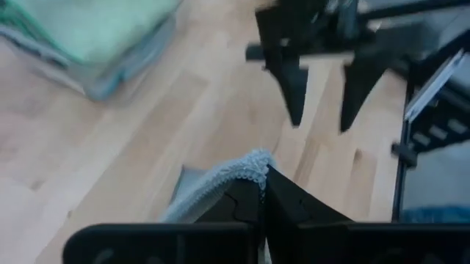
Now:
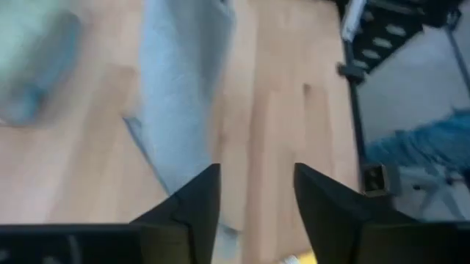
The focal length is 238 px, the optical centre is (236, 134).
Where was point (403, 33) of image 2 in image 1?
[462, 131]
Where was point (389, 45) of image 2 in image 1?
[443, 137]
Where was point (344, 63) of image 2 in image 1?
[398, 142]
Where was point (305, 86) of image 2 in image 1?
[357, 151]
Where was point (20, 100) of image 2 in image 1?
[105, 79]
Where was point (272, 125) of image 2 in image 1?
[316, 180]
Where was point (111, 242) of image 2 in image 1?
on the gripper
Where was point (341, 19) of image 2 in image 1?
[409, 100]
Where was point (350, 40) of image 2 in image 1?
[410, 121]
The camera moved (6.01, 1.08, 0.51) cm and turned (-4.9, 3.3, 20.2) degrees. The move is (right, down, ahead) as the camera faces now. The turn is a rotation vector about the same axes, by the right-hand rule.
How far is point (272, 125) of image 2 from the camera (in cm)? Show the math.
Match in image 1: (316, 180)
Lens distortion: small
With the camera's turn undone = (316, 180) rotated by (4.9, -3.3, -20.2) degrees = (308, 132)
Disparity in x = 308 − 272 = 36 px
Pixels from centre = 308 − 236 = 72 px
Depth = (focal length × move right − pixels from centre × move ahead) ÷ disparity = (238 × 6.01 − 72 × 0.51) ÷ 36 = (1430.38 − 36.72) ÷ 36 = 1393.66 ÷ 36 = 38.7 cm
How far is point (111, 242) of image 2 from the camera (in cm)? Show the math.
Match in image 1: it moves with the camera, so can't triangulate
Depth ≈ 3.5 cm
